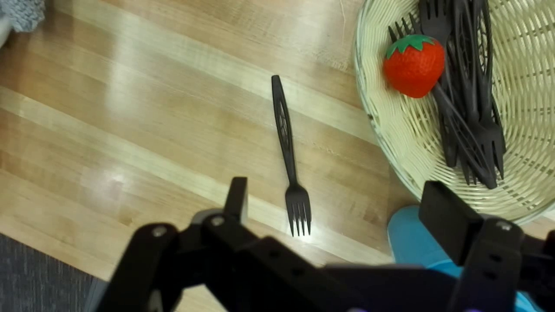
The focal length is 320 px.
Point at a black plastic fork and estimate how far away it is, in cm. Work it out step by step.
Position in the image: (297, 200)
Edges: (282, 85), (300, 224)
Size in pixels = sqrt((300 - 282)^2 + (224 - 85)^2) = 140 px
True size: about 15.0 cm
Depth = focal length * true size / size in pixels = 320 * 15.0 / 140 = 34.3 cm
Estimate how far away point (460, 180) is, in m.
0.301
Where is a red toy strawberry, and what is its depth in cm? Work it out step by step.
Position in the image: (415, 57)
Edges: (389, 47), (438, 79)
Size in pixels = sqrt((438 - 389)^2 + (79 - 47)^2) = 59 px
True size: about 4.6 cm
Depth = focal length * true size / size in pixels = 320 * 4.6 / 59 = 24.9 cm
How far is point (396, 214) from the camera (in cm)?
32.8
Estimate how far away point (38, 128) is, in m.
0.377
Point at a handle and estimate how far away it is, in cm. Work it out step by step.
Position in the image: (280, 105)
Edges: (275, 75), (293, 183)
Size in pixels = sqrt((293 - 275)^2 + (183 - 75)^2) = 109 px
True size: about 11.2 cm
Depth = focal length * true size / size in pixels = 320 * 11.2 / 109 = 32.9 cm
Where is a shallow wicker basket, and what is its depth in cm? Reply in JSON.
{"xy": [403, 116], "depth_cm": 30.4}
